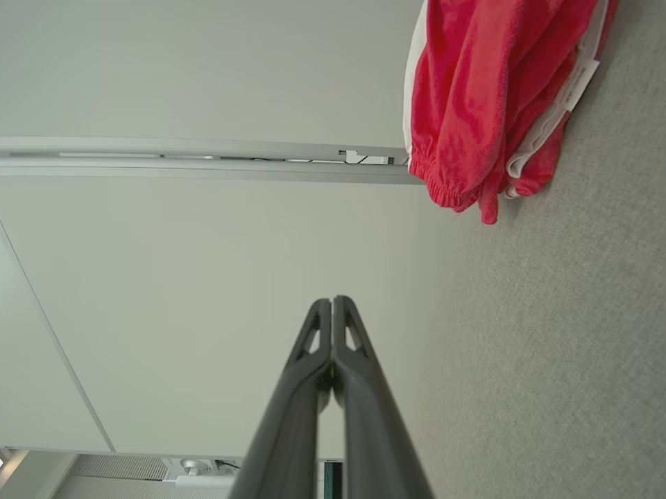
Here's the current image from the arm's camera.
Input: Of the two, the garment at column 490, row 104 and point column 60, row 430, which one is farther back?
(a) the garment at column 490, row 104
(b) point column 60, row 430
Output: (b) point column 60, row 430
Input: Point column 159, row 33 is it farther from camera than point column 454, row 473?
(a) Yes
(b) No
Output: (a) Yes
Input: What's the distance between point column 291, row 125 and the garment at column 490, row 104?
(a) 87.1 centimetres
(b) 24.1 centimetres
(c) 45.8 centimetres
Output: (c) 45.8 centimetres
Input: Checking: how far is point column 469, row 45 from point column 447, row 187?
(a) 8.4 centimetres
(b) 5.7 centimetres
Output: (a) 8.4 centimetres
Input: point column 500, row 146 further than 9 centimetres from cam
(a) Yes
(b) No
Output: (a) Yes
